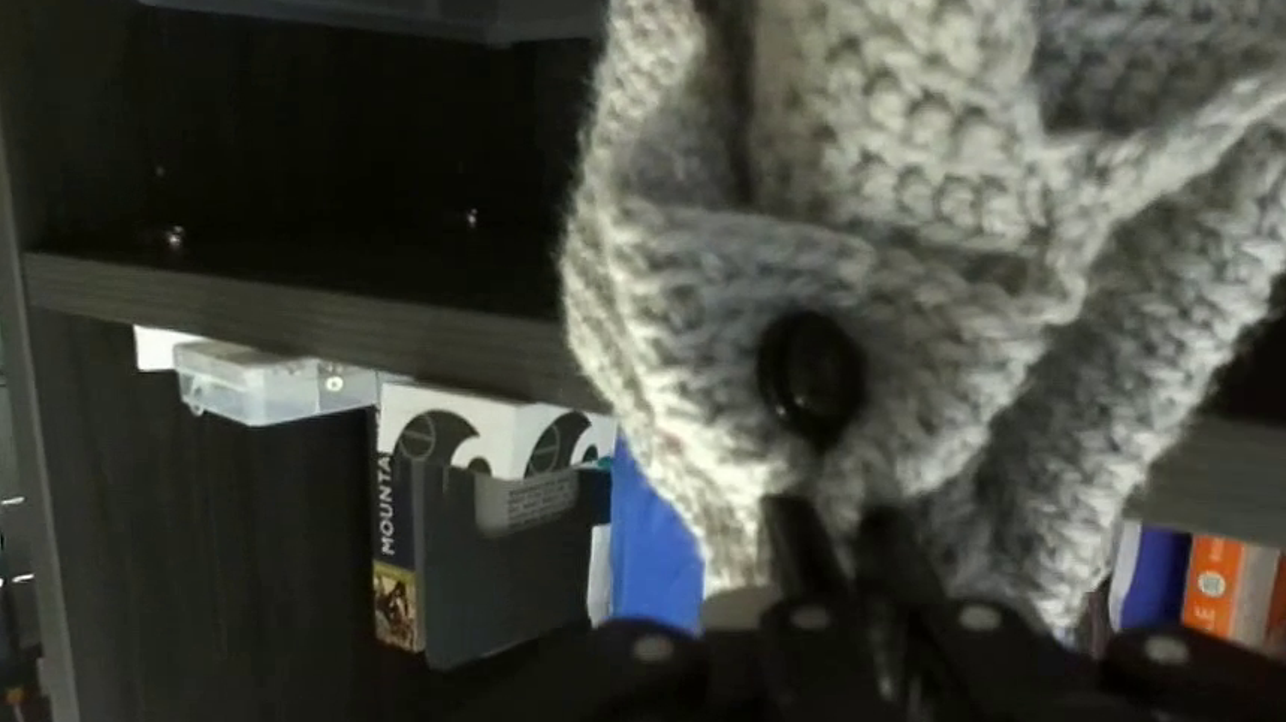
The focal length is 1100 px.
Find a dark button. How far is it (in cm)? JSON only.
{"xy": [809, 353], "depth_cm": 15.5}
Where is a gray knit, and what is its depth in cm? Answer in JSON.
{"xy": [983, 129], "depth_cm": 14.1}
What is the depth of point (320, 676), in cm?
70.5
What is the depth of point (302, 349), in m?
0.392
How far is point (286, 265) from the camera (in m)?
0.454
